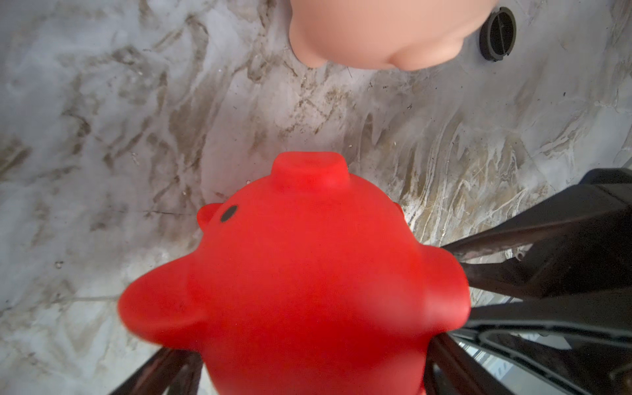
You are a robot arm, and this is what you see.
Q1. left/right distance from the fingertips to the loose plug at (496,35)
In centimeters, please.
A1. Around 15.0 centimeters to the right.

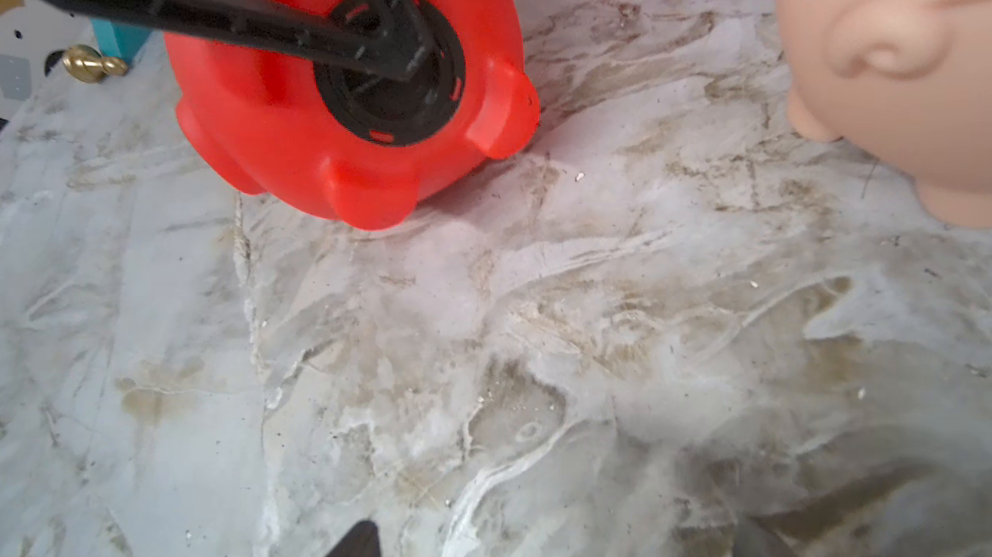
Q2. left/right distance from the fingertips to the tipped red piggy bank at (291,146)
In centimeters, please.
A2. Around 8.1 centimeters to the left.

